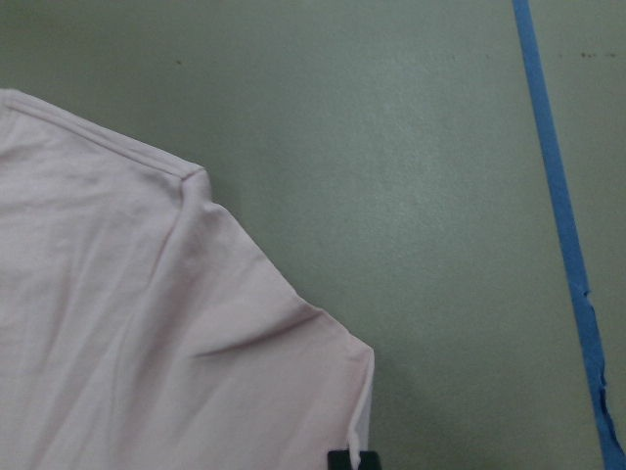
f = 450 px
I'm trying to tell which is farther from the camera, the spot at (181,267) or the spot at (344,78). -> spot at (344,78)
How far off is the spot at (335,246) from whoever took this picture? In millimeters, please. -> 235
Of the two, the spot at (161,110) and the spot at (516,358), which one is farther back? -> spot at (161,110)
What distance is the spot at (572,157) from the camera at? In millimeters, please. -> 252
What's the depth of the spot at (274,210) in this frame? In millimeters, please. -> 243
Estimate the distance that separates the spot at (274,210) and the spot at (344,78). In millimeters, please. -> 96
